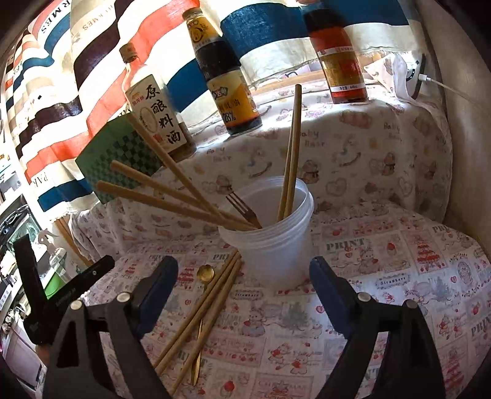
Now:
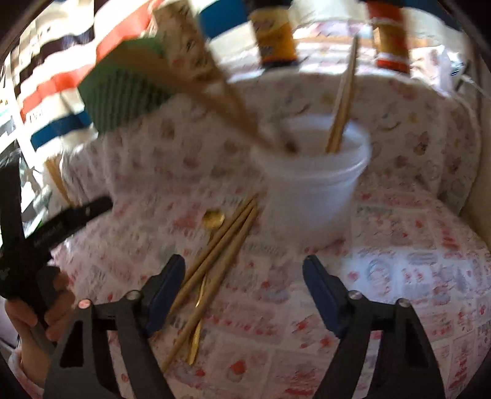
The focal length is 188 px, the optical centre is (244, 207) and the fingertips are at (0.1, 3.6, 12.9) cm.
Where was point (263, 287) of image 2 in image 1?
[245, 325]
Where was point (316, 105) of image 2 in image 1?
[276, 161]
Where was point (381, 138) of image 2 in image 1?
[344, 173]
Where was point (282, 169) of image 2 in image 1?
[245, 239]
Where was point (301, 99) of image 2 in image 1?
[263, 158]
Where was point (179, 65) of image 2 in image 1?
[158, 141]
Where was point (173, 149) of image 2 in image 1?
[168, 213]
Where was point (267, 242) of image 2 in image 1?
[248, 288]
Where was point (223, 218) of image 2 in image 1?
[213, 272]
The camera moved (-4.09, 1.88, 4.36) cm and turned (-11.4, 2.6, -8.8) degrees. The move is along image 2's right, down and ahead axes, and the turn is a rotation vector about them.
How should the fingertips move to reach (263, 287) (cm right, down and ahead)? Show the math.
Same point in image 1: (245, 325)
Lens distortion: too large to triangulate
Depth by eye ~ 15.6 cm
Right of the camera ~ 1.7 cm
Down from the camera ~ 7.1 cm
From the fingertips = (right, down, depth) - fingertips = (1.7, 7.1, 15.6) - (0.1, 3.6, 12.9) = (1.6, 3.5, 2.7) cm
Between the fingers? no
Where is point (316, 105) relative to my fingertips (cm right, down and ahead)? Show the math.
Same point in image 1: (276, 161)
Lens distortion: too large to triangulate
Depth by eye ~ 19.5 cm
Right of the camera ~ 8.9 cm
Down from the camera ~ -12.5 cm
From the fingertips = (right, down, depth) - fingertips = (8.9, -12.5, 19.5) - (0.1, 3.6, 12.9) = (8.8, -16.1, 6.6) cm
Between the fingers? no
